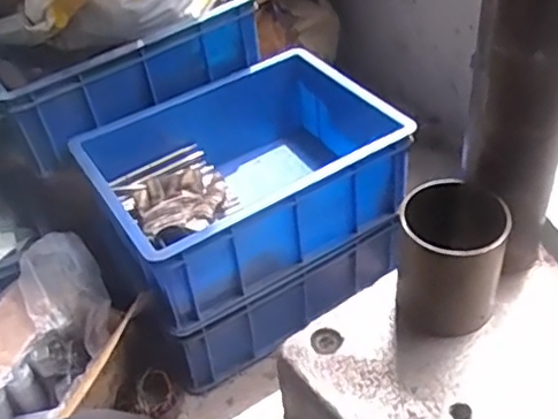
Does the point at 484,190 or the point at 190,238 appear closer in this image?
the point at 484,190

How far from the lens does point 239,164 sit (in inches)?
43.44

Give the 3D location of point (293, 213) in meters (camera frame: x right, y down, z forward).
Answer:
(0.019, 0.005, 0.874)

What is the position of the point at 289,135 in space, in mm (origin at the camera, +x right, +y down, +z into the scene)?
(17, -119, 1109)

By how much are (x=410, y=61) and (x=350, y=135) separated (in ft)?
1.094

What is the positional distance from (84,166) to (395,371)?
627 millimetres

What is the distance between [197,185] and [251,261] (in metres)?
0.151

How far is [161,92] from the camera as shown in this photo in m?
1.030

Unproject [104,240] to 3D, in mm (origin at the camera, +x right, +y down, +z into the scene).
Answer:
(-273, 48, 1081)

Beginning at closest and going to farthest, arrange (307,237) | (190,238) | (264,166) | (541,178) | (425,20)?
1. (541,178)
2. (190,238)
3. (307,237)
4. (264,166)
5. (425,20)

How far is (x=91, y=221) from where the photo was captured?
1063mm

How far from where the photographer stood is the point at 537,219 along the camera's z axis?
1.575 feet

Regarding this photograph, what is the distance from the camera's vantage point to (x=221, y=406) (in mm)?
943

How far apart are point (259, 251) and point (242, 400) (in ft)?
0.722

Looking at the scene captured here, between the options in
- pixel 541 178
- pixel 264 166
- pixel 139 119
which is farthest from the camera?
pixel 264 166

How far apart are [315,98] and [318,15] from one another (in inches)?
13.15

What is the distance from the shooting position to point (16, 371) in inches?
35.03

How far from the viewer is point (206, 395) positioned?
96.1cm

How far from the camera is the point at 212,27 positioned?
0.991 meters

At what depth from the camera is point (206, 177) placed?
103.0cm

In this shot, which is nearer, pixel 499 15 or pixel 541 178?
pixel 499 15

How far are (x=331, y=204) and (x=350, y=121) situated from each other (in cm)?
22.2

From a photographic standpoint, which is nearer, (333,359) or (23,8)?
(333,359)
